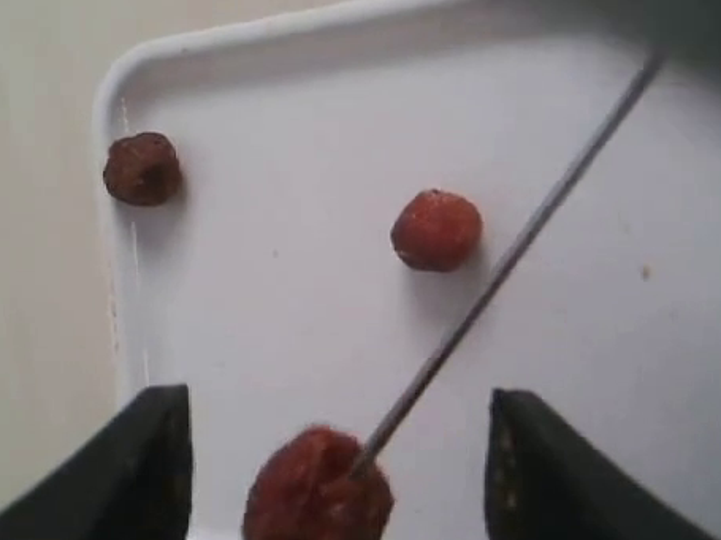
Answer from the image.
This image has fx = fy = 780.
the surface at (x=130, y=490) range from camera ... 9.1 cm
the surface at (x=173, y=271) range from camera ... 28.3 cm
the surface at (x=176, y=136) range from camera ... 27.7 cm
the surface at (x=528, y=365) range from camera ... 24.2 cm
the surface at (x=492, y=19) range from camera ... 23.6 cm
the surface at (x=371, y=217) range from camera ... 25.5 cm
